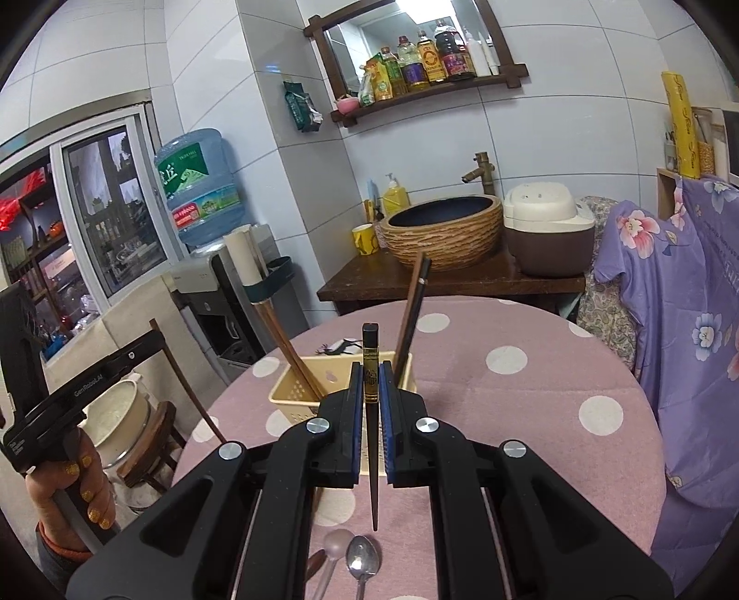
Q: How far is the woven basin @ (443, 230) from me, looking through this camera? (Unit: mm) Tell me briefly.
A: Somewhere near 680 mm.
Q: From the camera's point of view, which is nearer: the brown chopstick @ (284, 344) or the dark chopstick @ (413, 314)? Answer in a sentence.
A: It looks like the dark chopstick is nearer.
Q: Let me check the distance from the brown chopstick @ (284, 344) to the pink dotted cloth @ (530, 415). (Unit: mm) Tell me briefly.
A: approx 331 mm
